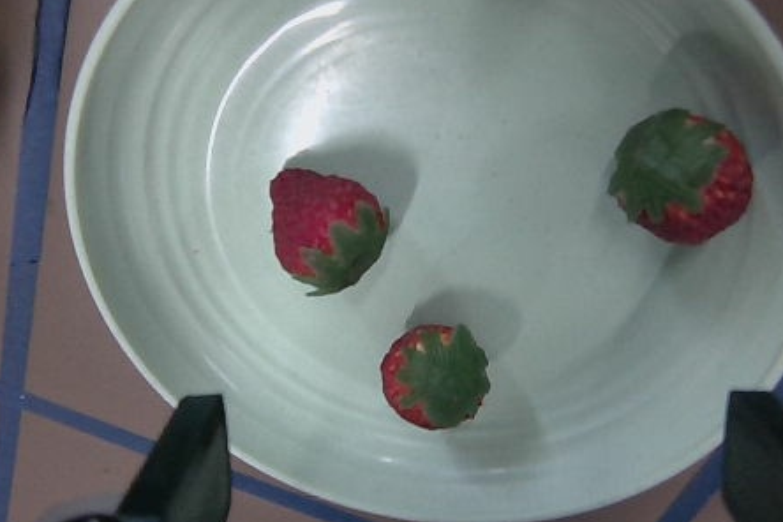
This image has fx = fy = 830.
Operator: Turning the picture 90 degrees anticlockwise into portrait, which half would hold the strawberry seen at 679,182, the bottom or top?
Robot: top
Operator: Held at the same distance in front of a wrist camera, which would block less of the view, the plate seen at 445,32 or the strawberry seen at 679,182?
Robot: the strawberry
